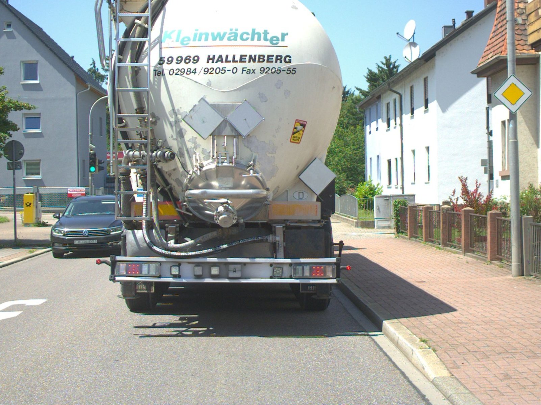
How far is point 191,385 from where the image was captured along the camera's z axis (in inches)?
352

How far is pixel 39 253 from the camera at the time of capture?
2889cm

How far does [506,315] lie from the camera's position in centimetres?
1245

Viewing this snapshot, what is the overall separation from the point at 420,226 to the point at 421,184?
20938 millimetres

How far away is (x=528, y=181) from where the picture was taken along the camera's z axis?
2763 cm

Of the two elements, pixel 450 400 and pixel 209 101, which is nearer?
pixel 450 400

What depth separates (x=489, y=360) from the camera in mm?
9676

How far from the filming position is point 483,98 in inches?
1665

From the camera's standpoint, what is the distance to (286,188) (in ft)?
39.3

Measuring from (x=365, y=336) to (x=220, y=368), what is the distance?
259cm

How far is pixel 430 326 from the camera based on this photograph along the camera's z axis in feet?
38.6

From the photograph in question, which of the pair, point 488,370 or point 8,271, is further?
point 8,271

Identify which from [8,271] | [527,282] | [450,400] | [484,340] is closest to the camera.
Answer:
[450,400]

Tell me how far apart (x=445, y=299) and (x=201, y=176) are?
4.32 metres

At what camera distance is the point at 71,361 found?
10.1m

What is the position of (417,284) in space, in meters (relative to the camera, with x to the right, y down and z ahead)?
(2.12, 1.18, 16.76)

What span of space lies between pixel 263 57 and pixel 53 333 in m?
3.66

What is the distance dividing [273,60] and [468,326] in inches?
130

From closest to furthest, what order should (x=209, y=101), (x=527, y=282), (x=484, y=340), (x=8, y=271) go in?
(x=484, y=340), (x=209, y=101), (x=527, y=282), (x=8, y=271)

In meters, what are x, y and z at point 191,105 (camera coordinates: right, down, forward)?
(-0.78, -0.97, 11.58)

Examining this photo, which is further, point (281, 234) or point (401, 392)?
point (281, 234)

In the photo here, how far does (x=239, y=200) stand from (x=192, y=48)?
5.25 feet

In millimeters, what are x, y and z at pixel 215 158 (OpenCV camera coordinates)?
(-547, -440, 11548)
